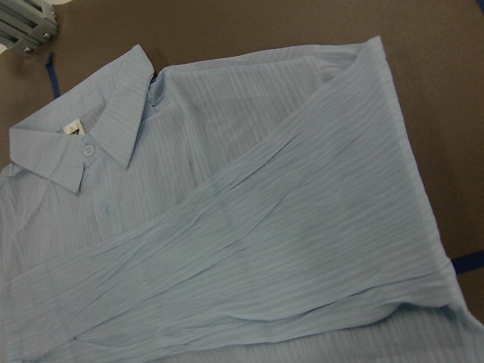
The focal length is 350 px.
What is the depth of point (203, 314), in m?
0.295
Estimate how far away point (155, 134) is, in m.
0.345
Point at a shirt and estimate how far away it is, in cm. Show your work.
Pixel: (237, 202)
Endpoints: (241, 56), (241, 343)
Size in the image = 343 - 56 = 287 px
Physical size ≈ 24.6 cm
Depth = focal length × physical size / size in the image = 350 × 24.6 / 287 = 30.0 cm
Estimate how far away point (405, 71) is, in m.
0.262
